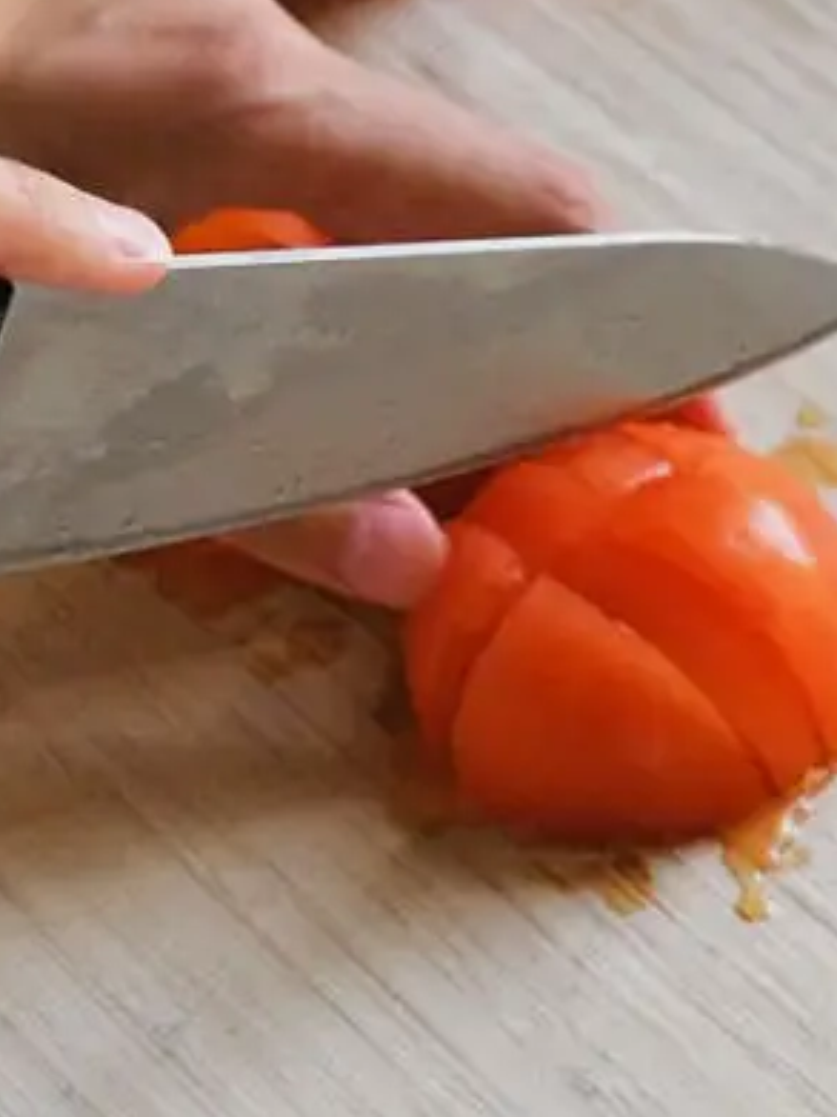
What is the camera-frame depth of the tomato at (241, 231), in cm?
89.7
